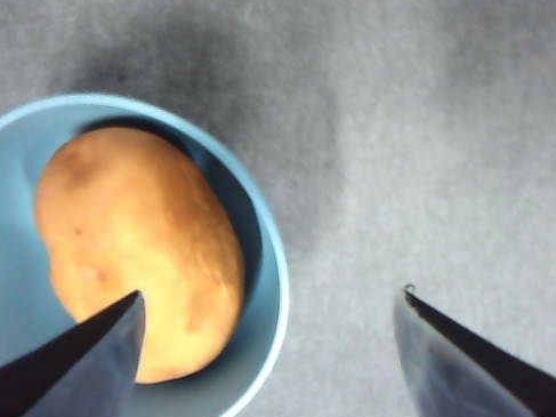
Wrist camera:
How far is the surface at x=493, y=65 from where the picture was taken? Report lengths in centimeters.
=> The camera is 19.2 cm from the surface at x=493, y=65.
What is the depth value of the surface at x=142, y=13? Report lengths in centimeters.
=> Roughly 20.3 cm from the viewpoint.
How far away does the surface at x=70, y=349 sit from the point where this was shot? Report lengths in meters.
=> The depth is 0.096 m.
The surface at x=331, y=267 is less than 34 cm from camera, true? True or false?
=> true
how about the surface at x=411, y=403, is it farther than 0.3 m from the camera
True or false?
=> false
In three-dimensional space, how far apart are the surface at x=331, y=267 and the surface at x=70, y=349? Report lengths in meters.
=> Around 0.139 m, point to point.
